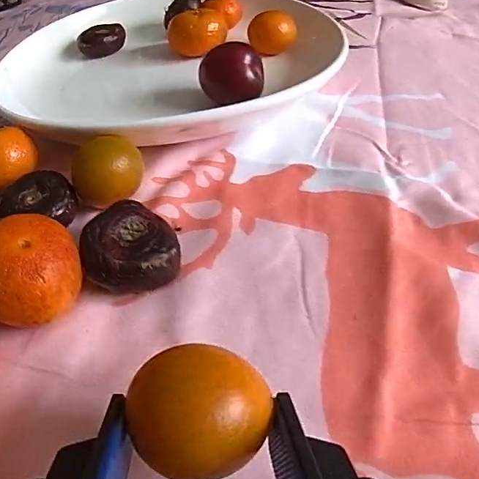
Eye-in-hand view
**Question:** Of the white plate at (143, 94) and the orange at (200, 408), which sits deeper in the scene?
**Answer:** The white plate.

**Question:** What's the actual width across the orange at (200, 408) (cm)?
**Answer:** 3.5 cm.

